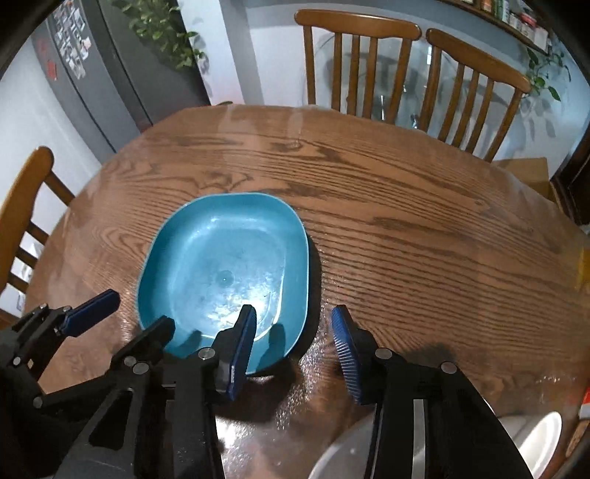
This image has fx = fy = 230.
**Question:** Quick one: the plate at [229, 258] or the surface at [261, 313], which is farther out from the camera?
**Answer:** the plate at [229, 258]

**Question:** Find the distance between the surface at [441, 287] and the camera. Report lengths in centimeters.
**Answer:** 14.9 cm from the camera.

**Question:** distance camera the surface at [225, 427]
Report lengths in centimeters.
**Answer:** Roughly 11.8 cm.

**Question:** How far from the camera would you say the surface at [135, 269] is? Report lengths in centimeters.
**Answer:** Roughly 18.2 cm from the viewpoint.

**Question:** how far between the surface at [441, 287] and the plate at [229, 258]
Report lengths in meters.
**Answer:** I get 0.170 m.

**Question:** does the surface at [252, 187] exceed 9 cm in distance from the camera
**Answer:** Yes

